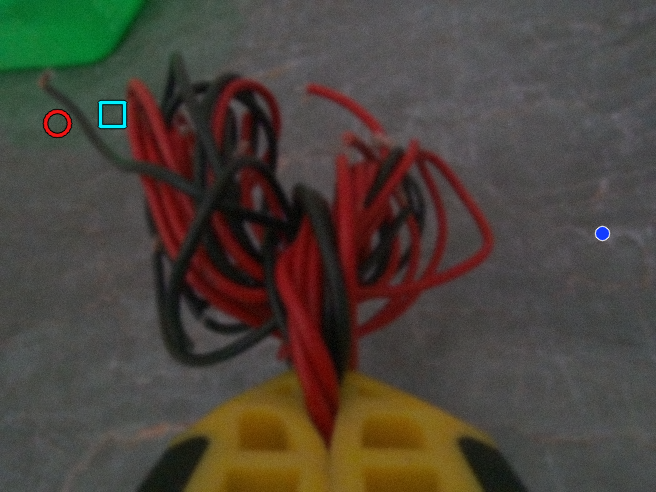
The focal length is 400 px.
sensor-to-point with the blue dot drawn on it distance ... 0.195 m
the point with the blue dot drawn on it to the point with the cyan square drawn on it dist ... 0.405 m
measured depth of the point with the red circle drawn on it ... 0.401 m
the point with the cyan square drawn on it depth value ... 0.378 m
